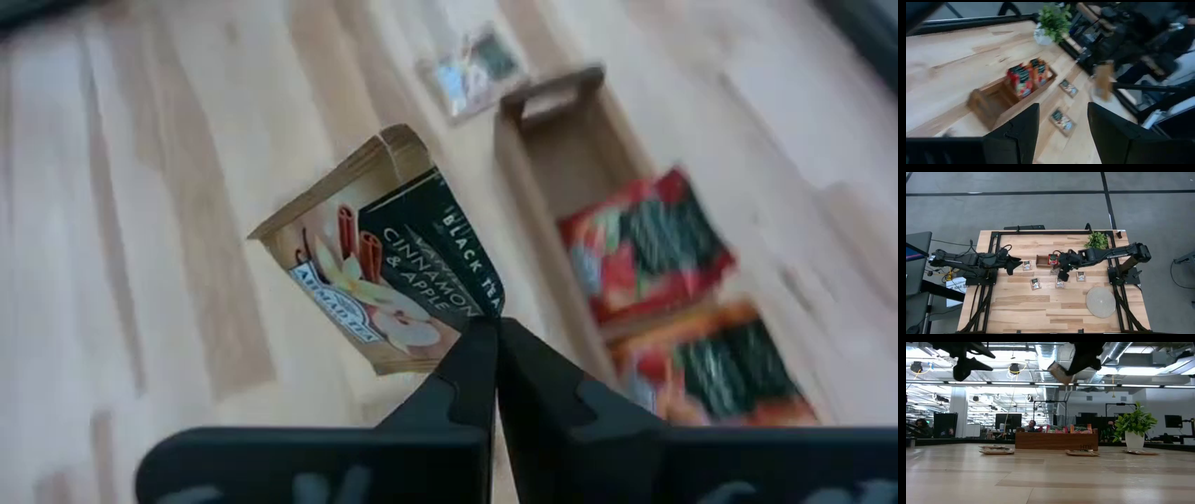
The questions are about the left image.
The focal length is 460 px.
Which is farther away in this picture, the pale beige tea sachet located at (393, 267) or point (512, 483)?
Point (512, 483)
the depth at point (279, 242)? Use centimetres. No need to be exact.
12cm
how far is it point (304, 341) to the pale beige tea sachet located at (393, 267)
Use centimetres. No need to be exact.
23cm
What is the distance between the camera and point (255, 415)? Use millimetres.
303mm
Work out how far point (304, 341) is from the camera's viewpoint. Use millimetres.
316mm
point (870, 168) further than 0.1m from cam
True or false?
True
